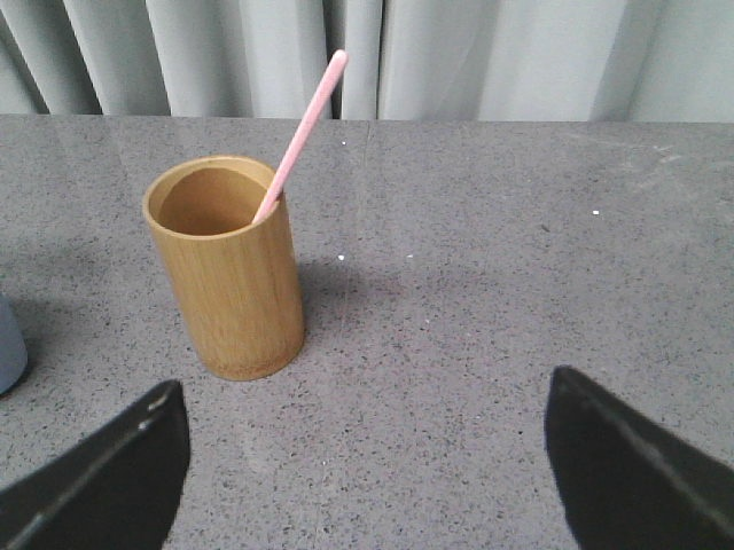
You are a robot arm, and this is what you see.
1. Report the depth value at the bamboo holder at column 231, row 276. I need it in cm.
About 31.3 cm from the camera.
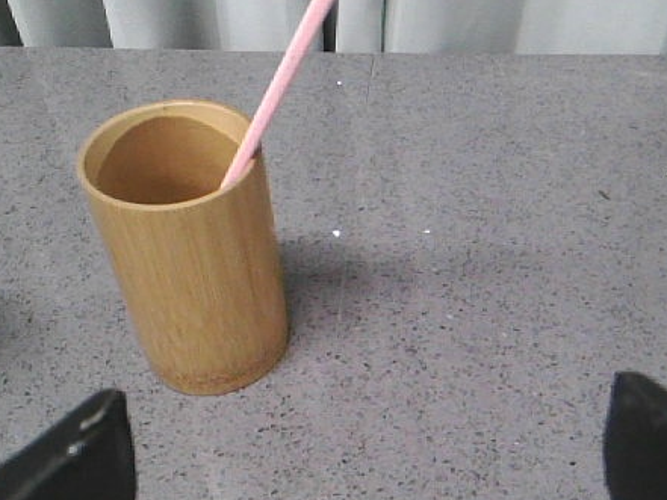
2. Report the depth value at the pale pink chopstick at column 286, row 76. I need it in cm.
About 29.3 cm from the camera.
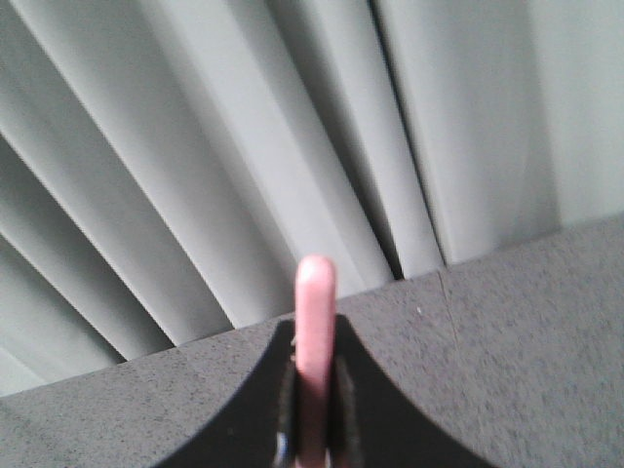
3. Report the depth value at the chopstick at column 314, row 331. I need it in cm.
About 8.9 cm from the camera.
